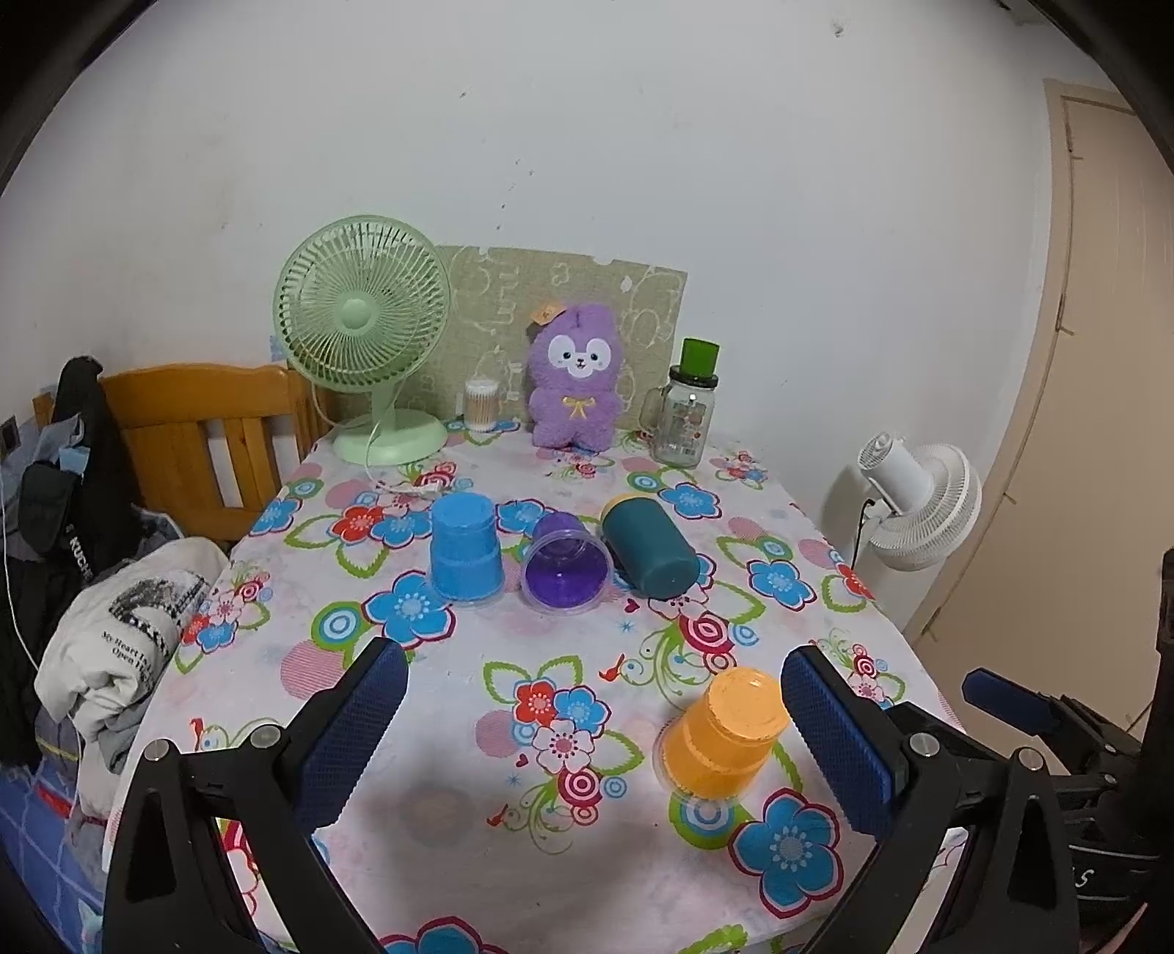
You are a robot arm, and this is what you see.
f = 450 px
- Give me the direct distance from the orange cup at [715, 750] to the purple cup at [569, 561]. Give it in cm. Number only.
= 23.8
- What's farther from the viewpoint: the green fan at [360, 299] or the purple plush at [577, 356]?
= purple plush
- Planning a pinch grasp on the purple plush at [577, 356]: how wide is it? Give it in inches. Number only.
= 4.9
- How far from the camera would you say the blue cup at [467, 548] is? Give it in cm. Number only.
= 35.2
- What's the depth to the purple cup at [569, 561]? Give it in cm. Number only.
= 42.5
